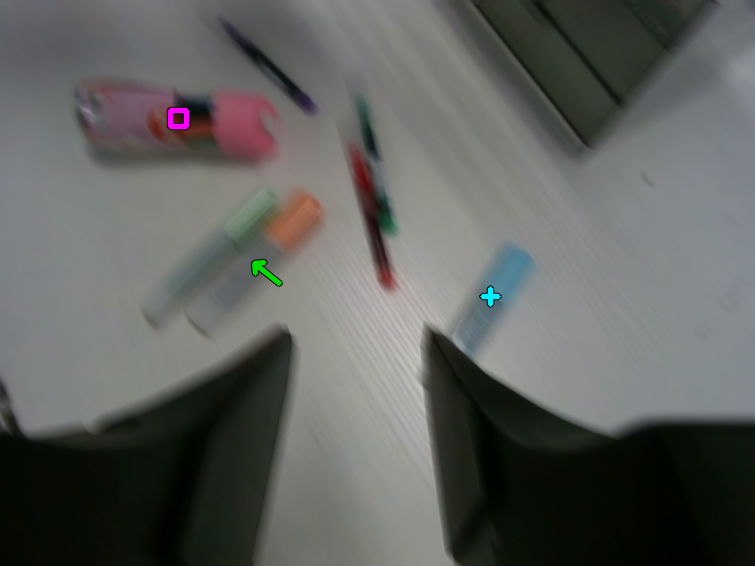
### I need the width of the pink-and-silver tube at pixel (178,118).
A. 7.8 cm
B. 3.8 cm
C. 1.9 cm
B.

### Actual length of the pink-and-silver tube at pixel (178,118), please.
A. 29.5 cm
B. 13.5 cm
B.

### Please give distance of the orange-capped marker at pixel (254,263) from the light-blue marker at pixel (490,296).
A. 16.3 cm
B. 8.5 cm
A.

